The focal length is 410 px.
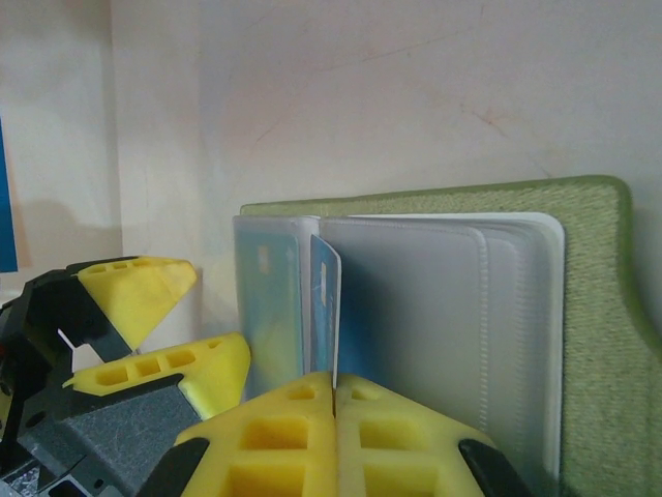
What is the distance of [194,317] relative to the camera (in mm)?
276

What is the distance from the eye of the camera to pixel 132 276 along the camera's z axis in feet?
0.779

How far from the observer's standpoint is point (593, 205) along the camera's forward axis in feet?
0.211

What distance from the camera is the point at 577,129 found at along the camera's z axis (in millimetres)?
66

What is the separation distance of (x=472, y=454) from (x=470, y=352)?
2.6cm

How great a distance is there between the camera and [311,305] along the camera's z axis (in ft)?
0.411

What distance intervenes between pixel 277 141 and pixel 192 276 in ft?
0.437

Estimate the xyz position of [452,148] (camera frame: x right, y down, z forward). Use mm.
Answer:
(27, -21, 87)

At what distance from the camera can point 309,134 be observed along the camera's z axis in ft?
0.444

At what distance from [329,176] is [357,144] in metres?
0.016

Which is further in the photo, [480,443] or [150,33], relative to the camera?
[150,33]

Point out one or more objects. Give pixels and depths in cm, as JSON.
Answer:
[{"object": "olive-green card holder", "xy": [595, 259], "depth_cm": 6.4}, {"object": "blue credit card", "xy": [326, 305], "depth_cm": 11.3}]

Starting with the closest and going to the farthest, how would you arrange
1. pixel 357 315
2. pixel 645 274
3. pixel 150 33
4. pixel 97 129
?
pixel 645 274
pixel 357 315
pixel 150 33
pixel 97 129

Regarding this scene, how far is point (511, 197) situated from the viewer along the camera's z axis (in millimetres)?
76

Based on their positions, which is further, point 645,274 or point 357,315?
point 357,315

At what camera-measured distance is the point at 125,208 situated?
0.523 meters

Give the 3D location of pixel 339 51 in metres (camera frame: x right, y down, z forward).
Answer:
(0.003, -0.058, 0.118)

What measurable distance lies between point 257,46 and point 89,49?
518 mm
